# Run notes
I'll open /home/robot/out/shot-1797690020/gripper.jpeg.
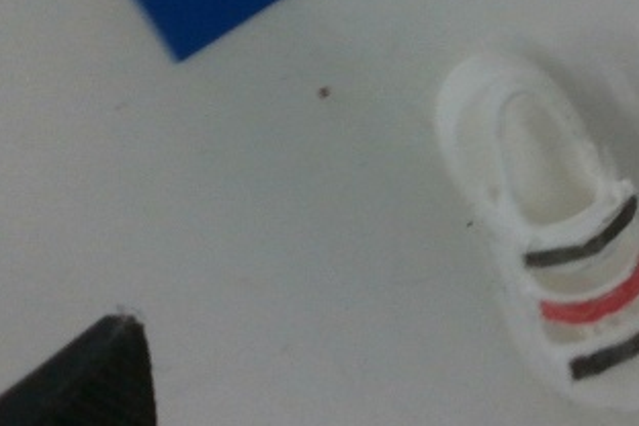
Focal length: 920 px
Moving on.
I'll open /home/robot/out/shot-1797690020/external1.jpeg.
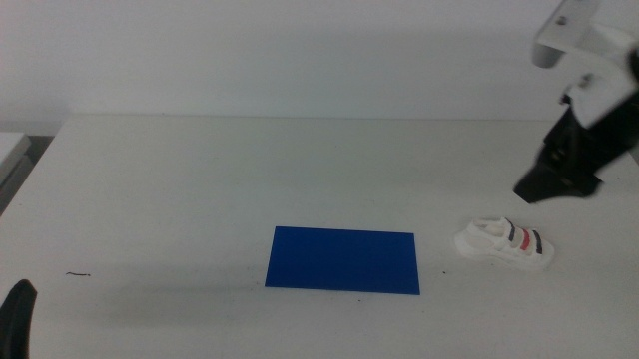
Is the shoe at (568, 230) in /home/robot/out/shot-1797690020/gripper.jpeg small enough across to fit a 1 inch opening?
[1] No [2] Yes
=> 1
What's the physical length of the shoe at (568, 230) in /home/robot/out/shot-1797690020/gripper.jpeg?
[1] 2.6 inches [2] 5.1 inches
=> 2
